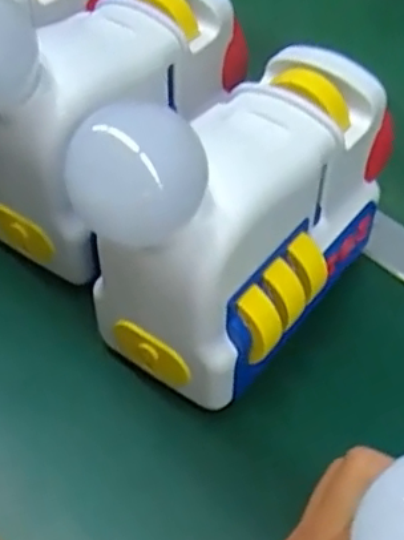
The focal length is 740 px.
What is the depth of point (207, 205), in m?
0.37
